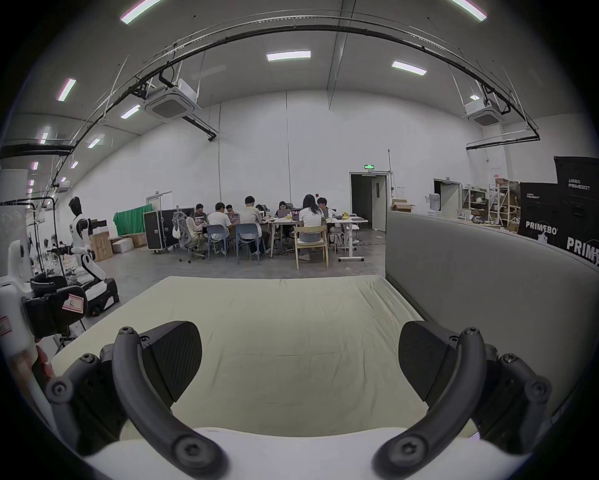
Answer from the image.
Prompt: How far does the spot at pixel (309, 258) lie from the point of view of this shot? Give it in cm. Round it. Spell it out.
Response: Three hundred fifty centimetres

Prompt: So how far away from us is the spot at pixel (322, 172) in this picture? Give it in cm. Round it. Spell it out.
Response: Five hundred seventy-two centimetres

Prompt: How far back from the lens is the spot at pixel (212, 183)? Give it in cm. Round it. Spell it out.
Response: Five hundred eighty-three centimetres

Prompt: From where this photo was taken, how far away is the spot at pixel (362, 94)? Give it in cm. Round it. Spell it out.
Response: Five hundred one centimetres

